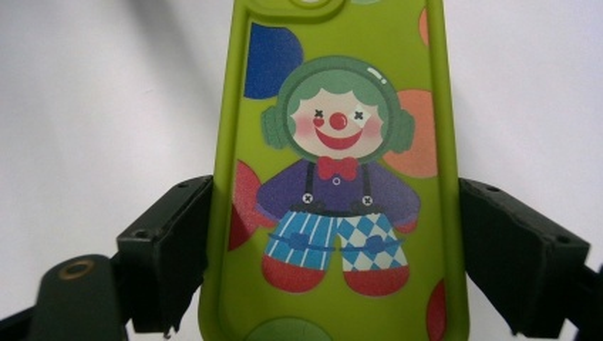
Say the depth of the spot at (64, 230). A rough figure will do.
6 in

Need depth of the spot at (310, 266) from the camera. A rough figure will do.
3 in

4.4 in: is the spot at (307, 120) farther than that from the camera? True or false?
false

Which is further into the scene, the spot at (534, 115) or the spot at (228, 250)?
the spot at (534, 115)

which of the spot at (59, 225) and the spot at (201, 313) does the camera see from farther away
the spot at (59, 225)

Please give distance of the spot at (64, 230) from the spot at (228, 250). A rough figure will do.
5 in

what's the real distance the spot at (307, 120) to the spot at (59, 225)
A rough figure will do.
6 in

